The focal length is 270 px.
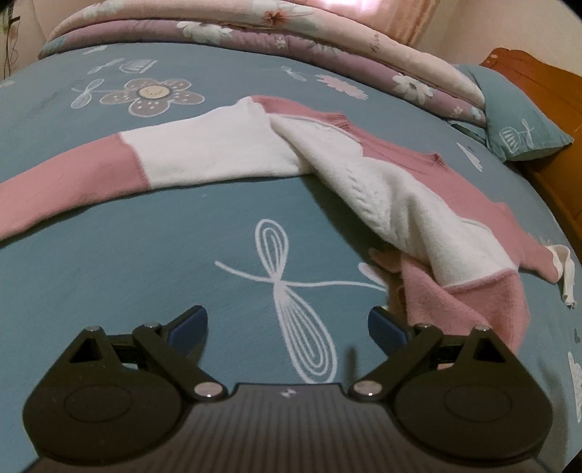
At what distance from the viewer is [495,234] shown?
323 millimetres

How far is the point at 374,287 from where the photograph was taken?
21.7cm

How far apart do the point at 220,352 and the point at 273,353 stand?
0.108 ft

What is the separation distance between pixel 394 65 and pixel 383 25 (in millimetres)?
1550

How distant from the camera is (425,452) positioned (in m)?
0.038

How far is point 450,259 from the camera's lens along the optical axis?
162 mm

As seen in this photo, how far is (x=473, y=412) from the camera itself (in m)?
0.044

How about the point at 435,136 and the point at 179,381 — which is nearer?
the point at 179,381

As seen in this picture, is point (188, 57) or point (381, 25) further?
point (381, 25)

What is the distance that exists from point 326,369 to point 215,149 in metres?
0.223

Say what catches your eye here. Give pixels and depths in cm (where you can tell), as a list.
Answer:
- wooden headboard (546,84)
- blue-grey pillow (516,120)
- blue bedsheet (181,254): 18.6 cm

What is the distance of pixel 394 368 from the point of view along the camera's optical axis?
0.224 feet

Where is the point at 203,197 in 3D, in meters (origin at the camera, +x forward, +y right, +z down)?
(0.227, -0.073, -0.043)

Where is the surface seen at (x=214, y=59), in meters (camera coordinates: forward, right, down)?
(0.544, -0.181, -0.467)

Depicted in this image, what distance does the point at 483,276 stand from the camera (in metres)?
0.147

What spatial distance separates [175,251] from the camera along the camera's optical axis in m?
0.186

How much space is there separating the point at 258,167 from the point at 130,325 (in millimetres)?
184

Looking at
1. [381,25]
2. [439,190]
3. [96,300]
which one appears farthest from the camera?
[381,25]
